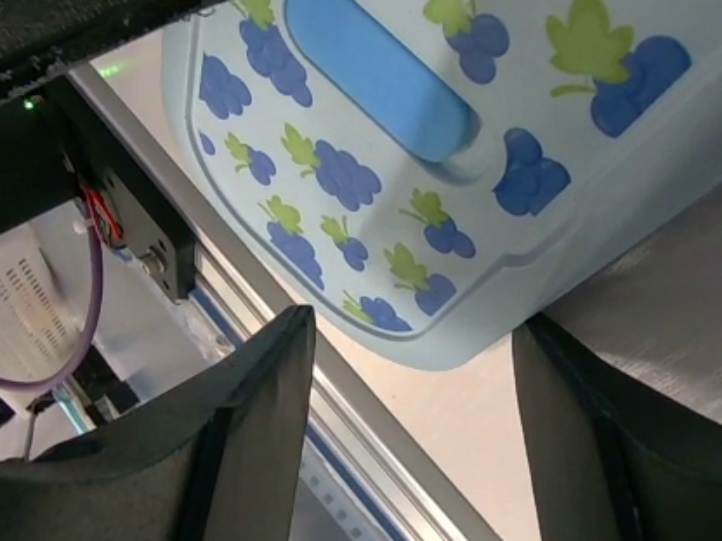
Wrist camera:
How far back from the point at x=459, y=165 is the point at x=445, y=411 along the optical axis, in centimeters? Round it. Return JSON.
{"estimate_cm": 9}
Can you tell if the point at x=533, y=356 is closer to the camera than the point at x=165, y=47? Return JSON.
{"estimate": true}
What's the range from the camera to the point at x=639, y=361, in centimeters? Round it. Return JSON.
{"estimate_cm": 13}
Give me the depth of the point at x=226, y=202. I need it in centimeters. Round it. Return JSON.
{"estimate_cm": 18}
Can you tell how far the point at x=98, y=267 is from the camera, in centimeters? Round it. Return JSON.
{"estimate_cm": 43}
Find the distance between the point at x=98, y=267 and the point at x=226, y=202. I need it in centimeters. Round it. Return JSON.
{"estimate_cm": 28}
